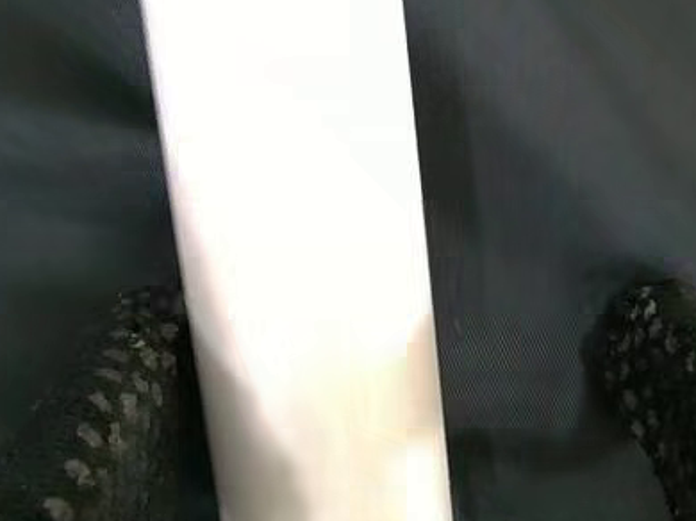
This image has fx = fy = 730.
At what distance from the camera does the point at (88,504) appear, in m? 0.061 m
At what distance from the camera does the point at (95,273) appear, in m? 0.096 m
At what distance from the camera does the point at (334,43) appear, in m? 0.074 m
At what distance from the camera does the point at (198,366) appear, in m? 0.084 m
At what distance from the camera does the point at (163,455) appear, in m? 0.076 m
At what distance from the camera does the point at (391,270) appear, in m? 0.080 m
